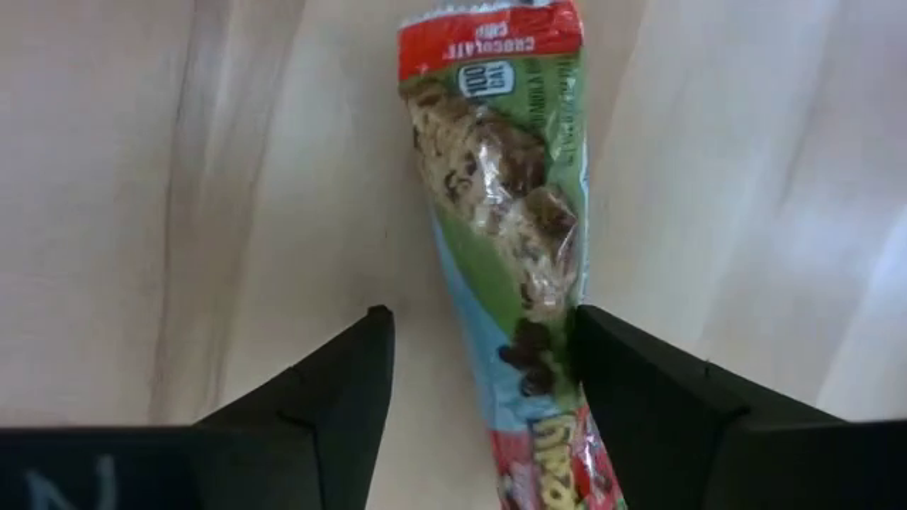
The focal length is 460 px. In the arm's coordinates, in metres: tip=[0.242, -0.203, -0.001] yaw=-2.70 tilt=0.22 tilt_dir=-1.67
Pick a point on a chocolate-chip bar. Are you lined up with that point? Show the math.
Chocolate-chip bar: at (499, 213)
Spot straight below the gripper: (495, 331)
Offset right in the image ≈ -0.002 m
Offset up in the image ≈ 0.029 m
Image right, in the arm's axes = (cos(yaw), sin(yaw)) = (cos(-2.70), sin(-2.70)) = (-0.904, -0.427)
Image up, in the arm's axes = (-sin(yaw), cos(yaw)) = (0.427, -0.904)
Move = offset right × image right + offset up × image up = -0.002 × (-0.904, -0.427) + 0.029 × (0.427, -0.904) = (0.014, -0.025) m
Target = tip + move = (0.242, -0.203) + (0.014, -0.025) = (0.256, -0.228) m
Distance to move = √(0.014² + (-0.025)²) = 0.029 m
Lined up (within 0.02 m)? 0.029 ≥ 0.02, so no
